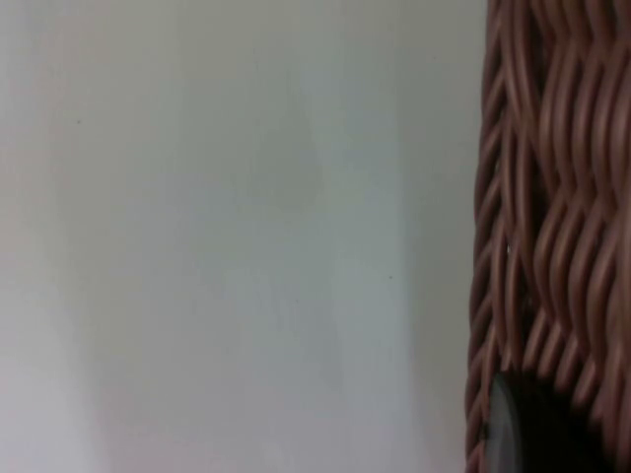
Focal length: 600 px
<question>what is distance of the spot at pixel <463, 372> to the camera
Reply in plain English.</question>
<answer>It's about 11.0 inches away.</answer>
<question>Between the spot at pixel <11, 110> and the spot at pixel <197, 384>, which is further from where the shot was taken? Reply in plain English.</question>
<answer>The spot at pixel <197, 384> is deeper.</answer>
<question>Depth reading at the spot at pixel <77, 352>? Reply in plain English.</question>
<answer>Approximately 8.2 inches.</answer>
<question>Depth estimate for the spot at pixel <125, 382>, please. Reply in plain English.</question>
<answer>About 8.5 inches from the camera.</answer>
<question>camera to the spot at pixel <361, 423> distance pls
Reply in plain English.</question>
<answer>That's 10.2 inches.</answer>
